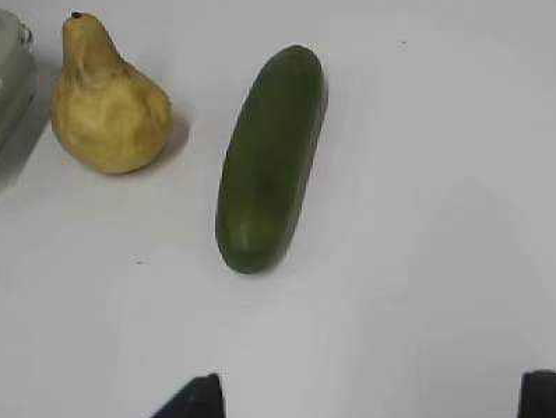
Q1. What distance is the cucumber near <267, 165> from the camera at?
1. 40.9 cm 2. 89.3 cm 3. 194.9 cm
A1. 1. 40.9 cm

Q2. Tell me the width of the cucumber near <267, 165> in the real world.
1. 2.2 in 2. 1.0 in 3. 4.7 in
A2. 1. 2.2 in

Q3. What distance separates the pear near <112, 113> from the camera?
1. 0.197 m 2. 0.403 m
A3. 2. 0.403 m

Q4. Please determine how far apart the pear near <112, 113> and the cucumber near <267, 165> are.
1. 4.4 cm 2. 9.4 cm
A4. 2. 9.4 cm

